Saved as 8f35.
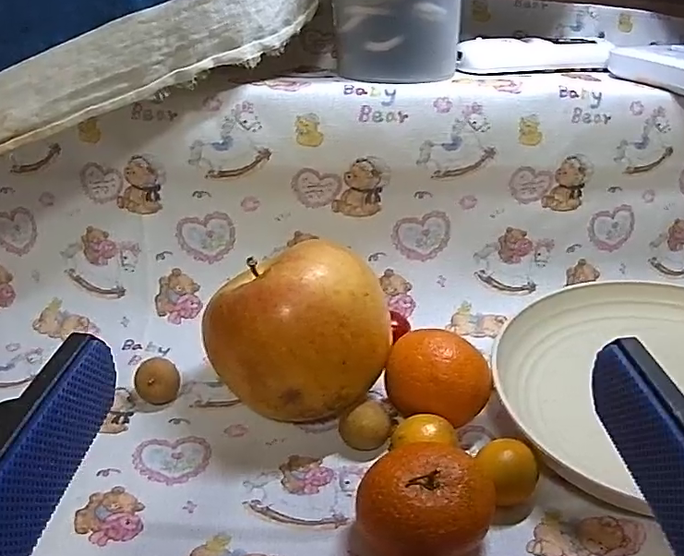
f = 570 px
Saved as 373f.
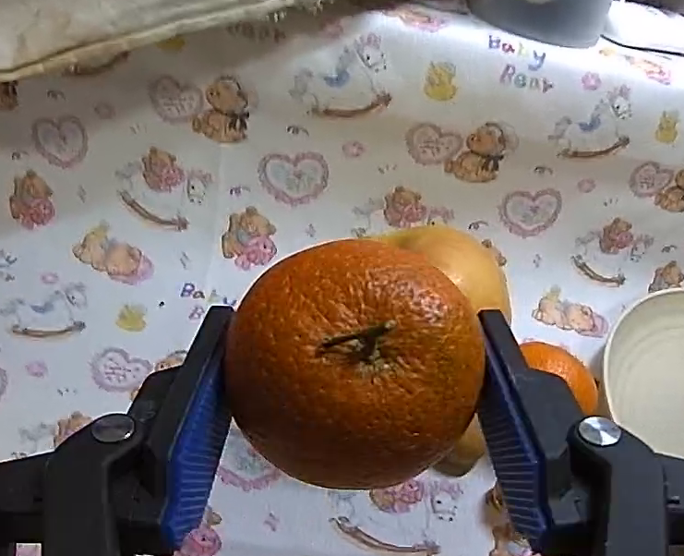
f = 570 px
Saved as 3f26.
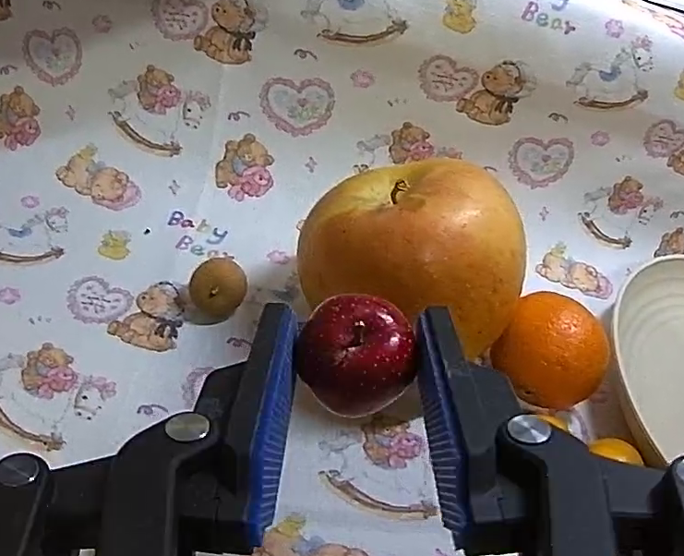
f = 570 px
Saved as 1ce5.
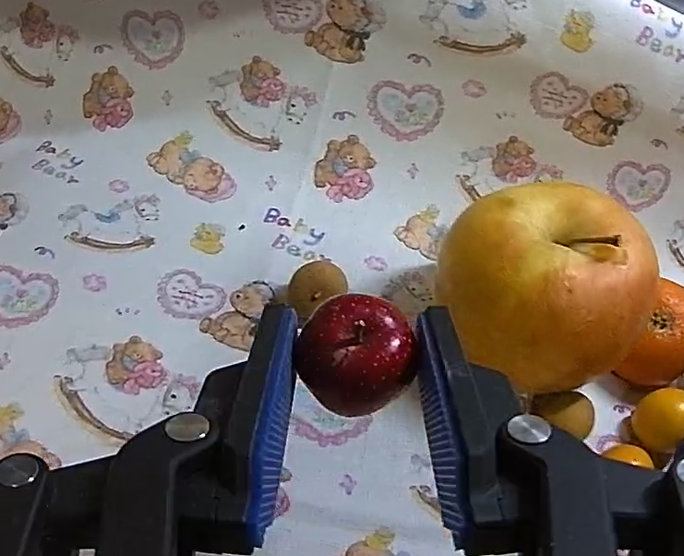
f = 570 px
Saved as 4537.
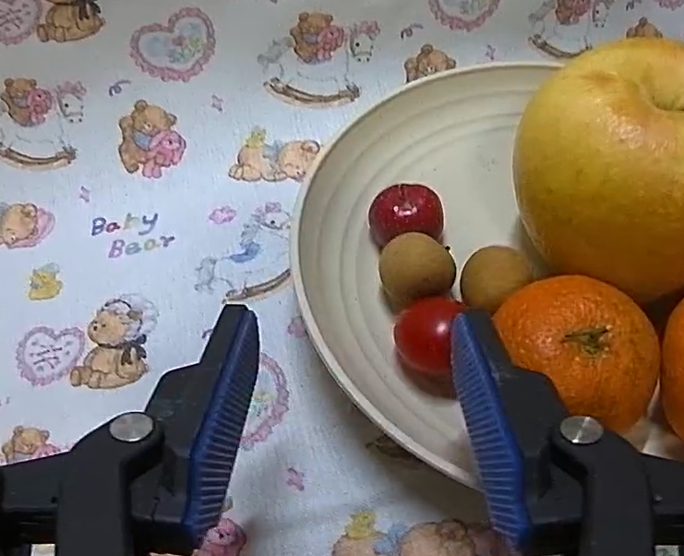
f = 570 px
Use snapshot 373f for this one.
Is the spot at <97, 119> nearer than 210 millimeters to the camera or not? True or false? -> false
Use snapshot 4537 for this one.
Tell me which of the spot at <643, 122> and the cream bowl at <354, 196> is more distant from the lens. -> cream bowl at <354, 196>
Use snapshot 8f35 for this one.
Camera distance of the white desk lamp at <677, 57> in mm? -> 316
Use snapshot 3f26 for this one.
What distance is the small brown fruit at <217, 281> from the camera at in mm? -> 226
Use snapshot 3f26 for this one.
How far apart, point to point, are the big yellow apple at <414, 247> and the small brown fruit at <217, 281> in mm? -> 88
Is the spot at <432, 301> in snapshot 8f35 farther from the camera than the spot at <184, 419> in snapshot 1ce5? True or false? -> true
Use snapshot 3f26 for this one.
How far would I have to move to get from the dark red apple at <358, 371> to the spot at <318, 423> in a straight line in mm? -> 107
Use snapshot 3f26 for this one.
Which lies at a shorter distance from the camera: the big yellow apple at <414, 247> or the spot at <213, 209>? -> big yellow apple at <414, 247>
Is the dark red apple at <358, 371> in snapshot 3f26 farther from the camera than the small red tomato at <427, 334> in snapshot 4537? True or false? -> false
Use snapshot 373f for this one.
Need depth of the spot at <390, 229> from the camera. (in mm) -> 313
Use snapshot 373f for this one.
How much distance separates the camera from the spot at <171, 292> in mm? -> 293
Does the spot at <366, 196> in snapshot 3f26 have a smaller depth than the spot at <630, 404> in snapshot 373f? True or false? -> true
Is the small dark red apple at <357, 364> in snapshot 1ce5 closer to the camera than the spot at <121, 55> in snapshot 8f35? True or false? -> true
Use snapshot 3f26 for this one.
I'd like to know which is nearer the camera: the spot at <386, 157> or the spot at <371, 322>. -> spot at <371, 322>
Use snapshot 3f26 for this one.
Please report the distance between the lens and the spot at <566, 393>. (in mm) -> 211
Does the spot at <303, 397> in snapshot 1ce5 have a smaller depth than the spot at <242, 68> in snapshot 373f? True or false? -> true
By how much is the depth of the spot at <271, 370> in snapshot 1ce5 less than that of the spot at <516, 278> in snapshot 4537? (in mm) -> 64
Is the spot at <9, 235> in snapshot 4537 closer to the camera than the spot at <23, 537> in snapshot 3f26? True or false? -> false
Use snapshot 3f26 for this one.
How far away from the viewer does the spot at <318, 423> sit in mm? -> 211
